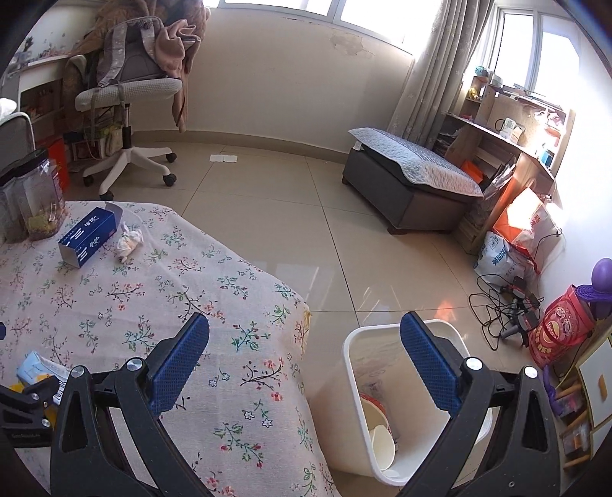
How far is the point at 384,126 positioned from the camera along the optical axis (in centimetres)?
155.3

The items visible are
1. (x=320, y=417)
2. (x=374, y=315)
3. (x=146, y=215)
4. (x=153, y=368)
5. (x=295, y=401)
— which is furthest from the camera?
(x=374, y=315)

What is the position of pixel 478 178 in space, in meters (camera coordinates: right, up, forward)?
(1.169, 0.487, 1.237)

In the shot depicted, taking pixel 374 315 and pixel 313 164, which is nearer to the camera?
pixel 374 315

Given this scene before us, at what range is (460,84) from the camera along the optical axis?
1221 millimetres

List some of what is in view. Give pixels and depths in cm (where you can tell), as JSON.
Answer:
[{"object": "white office chair", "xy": [128, 96]}, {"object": "red-and-white bowl", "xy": [373, 407], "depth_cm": 32.0}, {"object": "white trash bin", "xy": [354, 386], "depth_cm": 22.6}, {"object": "white paper cup", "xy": [383, 447]}]

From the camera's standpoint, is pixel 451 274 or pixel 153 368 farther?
pixel 451 274

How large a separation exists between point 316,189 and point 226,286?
40.21 inches

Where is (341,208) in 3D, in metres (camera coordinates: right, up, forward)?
(0.171, 0.198, 1.119)

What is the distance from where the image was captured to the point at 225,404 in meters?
0.175

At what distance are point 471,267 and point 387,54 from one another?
1.522m

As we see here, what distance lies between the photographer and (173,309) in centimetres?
24.4

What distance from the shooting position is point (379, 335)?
0.996 ft

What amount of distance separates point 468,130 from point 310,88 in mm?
1145

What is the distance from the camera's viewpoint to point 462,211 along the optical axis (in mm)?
1121

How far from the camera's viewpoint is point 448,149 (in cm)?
131.7

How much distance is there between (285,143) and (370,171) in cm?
74.7

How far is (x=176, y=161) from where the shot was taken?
1149 mm
